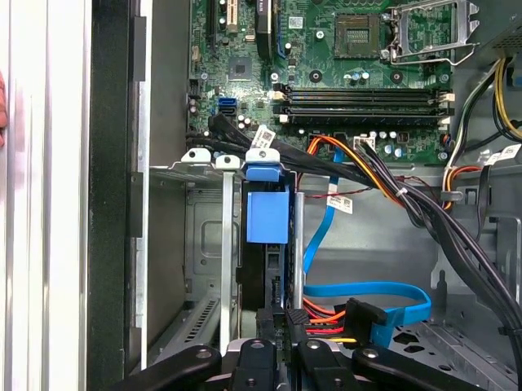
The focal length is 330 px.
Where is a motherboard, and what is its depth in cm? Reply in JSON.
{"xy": [303, 68], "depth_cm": 30.4}
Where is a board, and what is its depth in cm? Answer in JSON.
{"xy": [303, 18], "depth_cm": 30.4}
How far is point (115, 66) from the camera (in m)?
0.151
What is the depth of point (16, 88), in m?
0.337
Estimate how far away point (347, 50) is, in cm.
30.1
